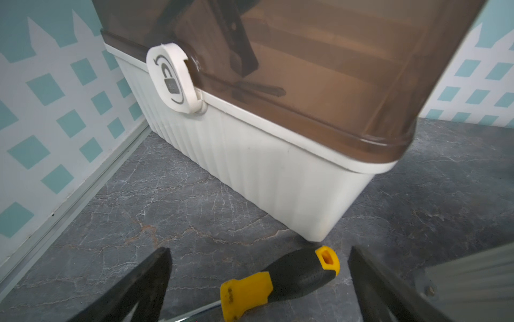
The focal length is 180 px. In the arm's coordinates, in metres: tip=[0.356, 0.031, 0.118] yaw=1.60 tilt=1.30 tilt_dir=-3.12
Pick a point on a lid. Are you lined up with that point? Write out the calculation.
Lid: at (332, 67)
Spot straight below the gripper: (255, 302)
Gap right in the picture ~ 0.034 m
Gap up in the picture ~ 0.059 m
Picture right, in the arm's axes = (cos(yaw), sin(yaw)) = (cos(1.60), sin(1.60)) = (-0.029, 1.000)
Picture up, in the arm's axes = (-sin(yaw), cos(yaw)) = (-1.000, -0.029)
Move = gap right * picture right + gap up * picture up = 0.034 * (-0.029, 1.000) + 0.059 * (-1.000, -0.029) = (-0.060, 0.032) m
Goal = tip + move = (0.356, 0.031) + (-0.060, 0.032) = (0.296, 0.063) m
Length of the move = sqrt((-0.060)**2 + 0.032**2) = 0.068 m
Lined up (within 0.02 m)? 0.068 >= 0.02, so no
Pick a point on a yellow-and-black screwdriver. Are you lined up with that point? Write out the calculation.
Yellow-and-black screwdriver: at (259, 292)
Spot straight below the gripper: (255, 302)
Gap right in the picture ~ 0.003 m
Gap up in the picture ~ 0.007 m
Picture right, in the arm's axes = (cos(yaw), sin(yaw)) = (cos(1.60), sin(1.60)) = (-0.029, 1.000)
Picture up, in the arm's axes = (-sin(yaw), cos(yaw)) = (-1.000, -0.029)
Move = gap right * picture right + gap up * picture up = 0.003 * (-0.029, 1.000) + 0.007 * (-1.000, -0.029) = (-0.007, 0.003) m
Goal = tip + move = (0.356, 0.031) + (-0.007, 0.003) = (0.349, 0.034) m
Length of the move = sqrt((-0.007)**2 + 0.003**2) = 0.008 m
Lined up (within 0.02 m)? 0.008 < 0.02, so yes
